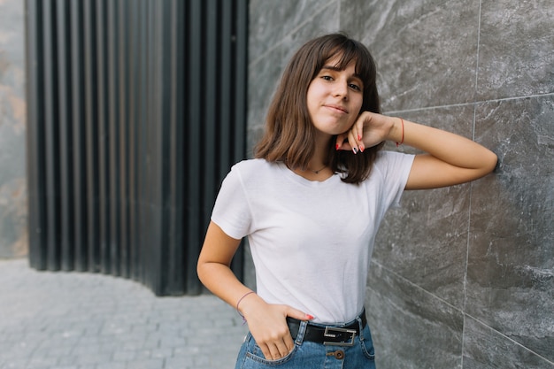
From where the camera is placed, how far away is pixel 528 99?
165 centimetres

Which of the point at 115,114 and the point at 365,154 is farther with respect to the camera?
the point at 115,114

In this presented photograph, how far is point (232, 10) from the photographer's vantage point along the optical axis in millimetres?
5648

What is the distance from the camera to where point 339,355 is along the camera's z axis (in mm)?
1466

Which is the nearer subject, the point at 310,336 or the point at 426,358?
the point at 310,336

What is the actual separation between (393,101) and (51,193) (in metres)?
5.28

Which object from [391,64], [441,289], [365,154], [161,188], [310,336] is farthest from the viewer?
[161,188]

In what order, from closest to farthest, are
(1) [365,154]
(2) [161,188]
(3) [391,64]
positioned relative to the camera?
(1) [365,154]
(3) [391,64]
(2) [161,188]

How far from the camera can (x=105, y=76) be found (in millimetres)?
6336

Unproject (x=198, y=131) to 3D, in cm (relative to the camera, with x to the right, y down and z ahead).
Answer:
(-89, -61, 550)

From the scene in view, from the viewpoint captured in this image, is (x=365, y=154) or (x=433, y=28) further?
(x=433, y=28)

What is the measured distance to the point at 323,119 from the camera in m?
1.51

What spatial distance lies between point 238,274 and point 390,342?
3.17m

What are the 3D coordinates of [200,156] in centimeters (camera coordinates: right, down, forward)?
(-89, -33, 558)

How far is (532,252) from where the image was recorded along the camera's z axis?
1.63 meters

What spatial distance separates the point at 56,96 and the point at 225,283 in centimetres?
585

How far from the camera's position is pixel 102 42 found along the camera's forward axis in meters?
6.27

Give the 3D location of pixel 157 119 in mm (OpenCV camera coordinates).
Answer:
(-1361, -743, 5473)

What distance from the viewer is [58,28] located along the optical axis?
20.7 ft

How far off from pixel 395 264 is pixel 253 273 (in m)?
2.79

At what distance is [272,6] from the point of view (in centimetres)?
494

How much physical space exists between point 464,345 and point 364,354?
0.75 m

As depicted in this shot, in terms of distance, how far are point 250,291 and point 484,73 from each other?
4.12 feet
